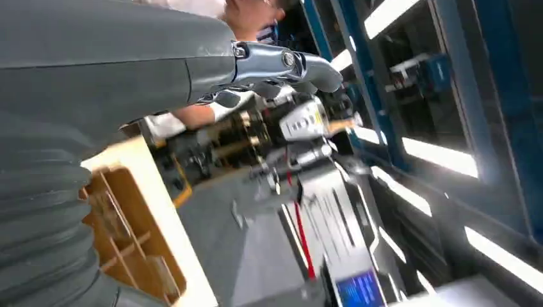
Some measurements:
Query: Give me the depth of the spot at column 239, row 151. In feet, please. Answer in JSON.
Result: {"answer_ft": 8.2}
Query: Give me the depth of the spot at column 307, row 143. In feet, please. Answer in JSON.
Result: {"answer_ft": 7.5}
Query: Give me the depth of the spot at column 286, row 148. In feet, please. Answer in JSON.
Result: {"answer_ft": 7.5}
